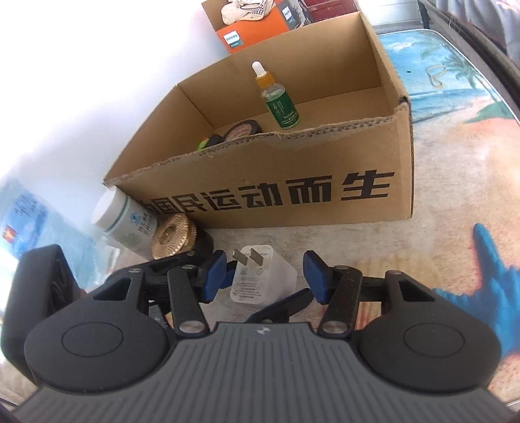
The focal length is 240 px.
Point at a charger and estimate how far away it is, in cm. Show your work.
Position in the image: (260, 276)
Opposite edges: (261, 307), (266, 244)
Size in pixels = √((266 − 261)² + (307 − 244)²) = 63 px
Real size ≈ 3.8 cm
Depth = focal length × real size ÷ size in pixels = 240 × 3.8 ÷ 63 = 14.5 cm
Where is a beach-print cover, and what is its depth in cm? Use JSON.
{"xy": [454, 162], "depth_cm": 17.3}
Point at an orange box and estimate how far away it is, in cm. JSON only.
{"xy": [253, 33], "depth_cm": 109.5}
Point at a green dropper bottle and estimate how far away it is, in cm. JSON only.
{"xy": [278, 98], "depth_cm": 28.1}
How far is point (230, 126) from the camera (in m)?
0.40
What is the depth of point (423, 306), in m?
0.06
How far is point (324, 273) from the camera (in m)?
0.10
